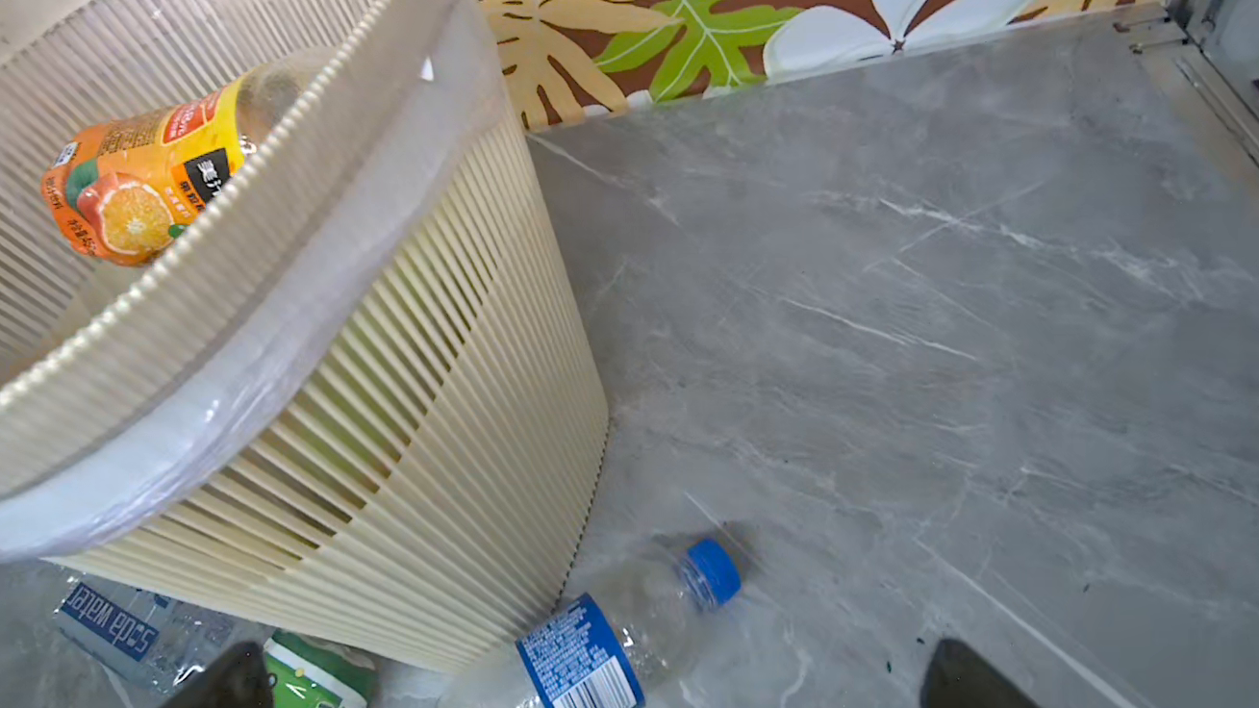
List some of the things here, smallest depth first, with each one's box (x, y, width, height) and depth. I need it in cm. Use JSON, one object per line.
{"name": "orange juice bottle", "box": [41, 50, 290, 216], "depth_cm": 27.9}
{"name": "clear plastic bottle", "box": [53, 576, 219, 119], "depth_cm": 36.4}

